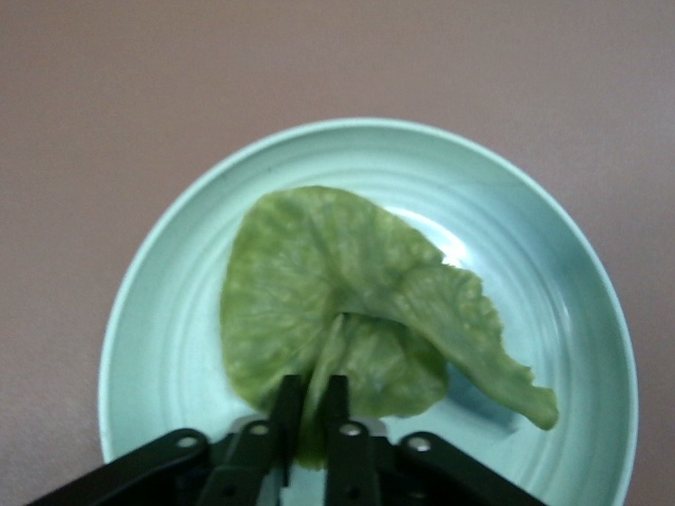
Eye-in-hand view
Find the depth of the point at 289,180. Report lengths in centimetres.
About 17.1 centimeters from the camera.

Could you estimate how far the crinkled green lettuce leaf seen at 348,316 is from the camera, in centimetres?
16.4 centimeters.

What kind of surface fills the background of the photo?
A plain, brownish surface

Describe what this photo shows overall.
A black gripper reaches in from the bottom edge toward a green lettuce leaf. The leaf lies on a round, pale mint plate with concentric ridges, set on a plain brownish surface.

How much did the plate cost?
The photo doesn't show what the plate cost, so I can't tell.

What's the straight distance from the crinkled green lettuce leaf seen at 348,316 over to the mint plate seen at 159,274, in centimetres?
That's roughly 7.5 centimeters.

